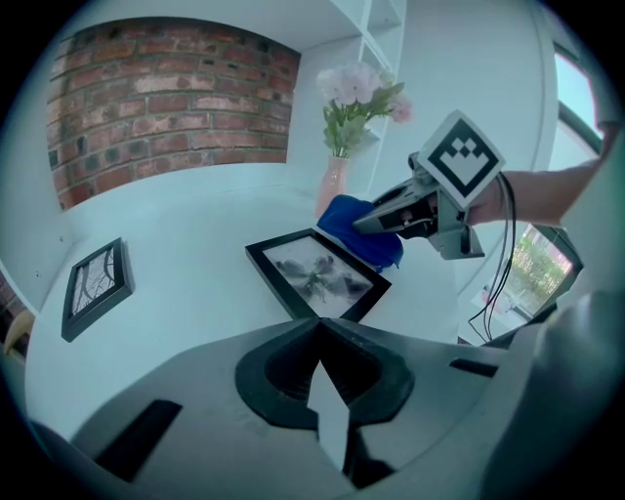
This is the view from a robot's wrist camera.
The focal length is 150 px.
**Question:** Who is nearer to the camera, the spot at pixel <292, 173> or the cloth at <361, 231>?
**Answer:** The cloth at <361, 231>

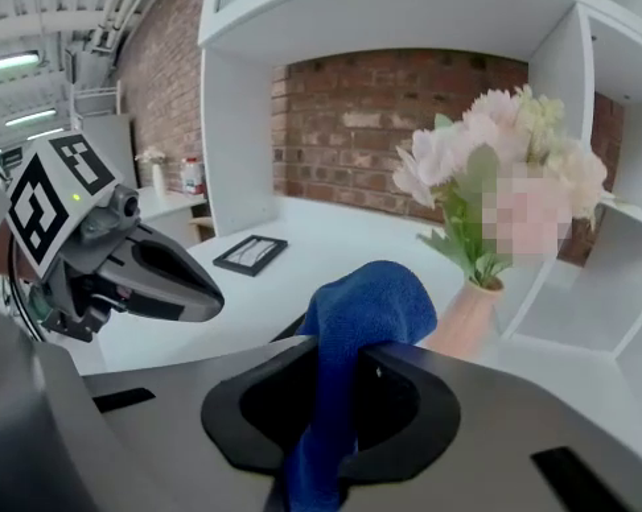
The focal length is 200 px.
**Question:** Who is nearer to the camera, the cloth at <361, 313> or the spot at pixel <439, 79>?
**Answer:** The cloth at <361, 313>

